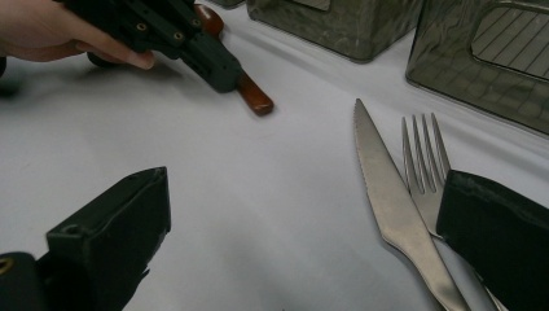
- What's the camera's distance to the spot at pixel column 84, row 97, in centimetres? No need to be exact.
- 24 cm.
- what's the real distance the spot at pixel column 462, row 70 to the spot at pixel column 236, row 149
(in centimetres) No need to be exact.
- 14 cm.
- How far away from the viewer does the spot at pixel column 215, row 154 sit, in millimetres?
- 178 mm.
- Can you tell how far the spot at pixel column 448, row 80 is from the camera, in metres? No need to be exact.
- 0.18 m.
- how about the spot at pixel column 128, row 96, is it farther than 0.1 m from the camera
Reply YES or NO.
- YES.
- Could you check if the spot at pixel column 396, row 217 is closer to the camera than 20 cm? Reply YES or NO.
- YES.
